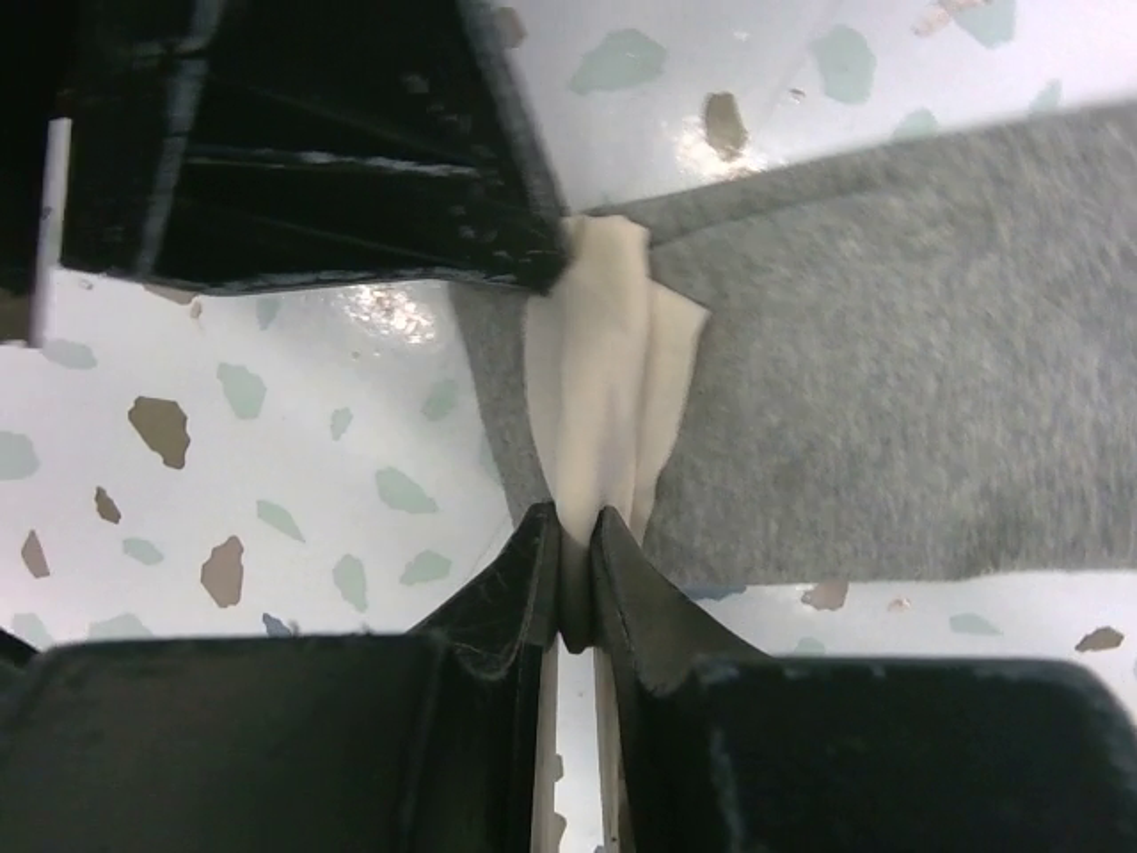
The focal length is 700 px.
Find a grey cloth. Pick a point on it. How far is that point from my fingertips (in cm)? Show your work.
Where the fingertips would meet: pixel (576, 521), depth ≈ 14.9 cm
Grey cloth: pixel (914, 404), depth ≈ 15.5 cm
Ahead = object depth - fingertip depth = 15.5 - 14.9 = 0.6 cm
Right of the fingertips ≈ 7.5 cm
Down from the fingertips ≈ -2.5 cm
Distance = √(ahead² + right² + down²) = √(0.6² + 7.5² + (-2.5)²) = 7.9 cm
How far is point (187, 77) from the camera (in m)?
0.075
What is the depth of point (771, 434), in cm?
16.0
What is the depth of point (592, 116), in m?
0.149
